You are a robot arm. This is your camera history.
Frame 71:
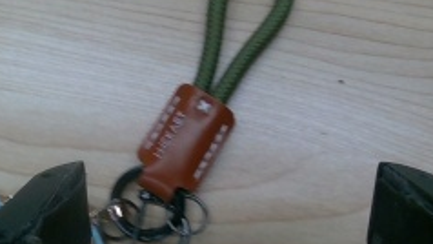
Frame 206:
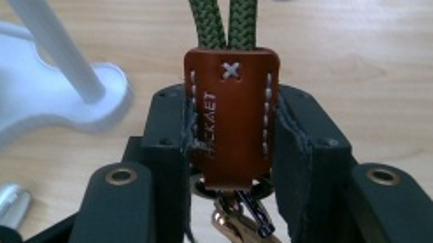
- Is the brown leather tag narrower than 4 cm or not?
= Yes
